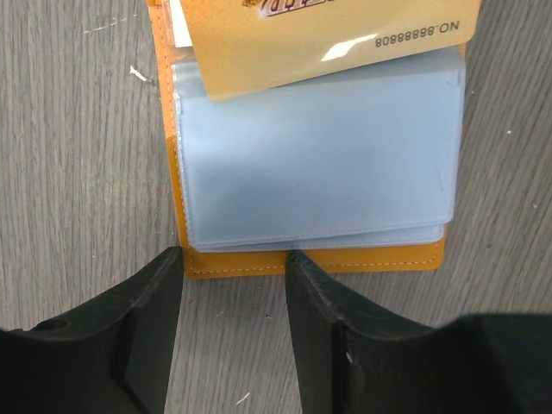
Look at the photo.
> The gold credit card at (310, 43) sits on which side of the fingers, left or right?
Right, no doubt.
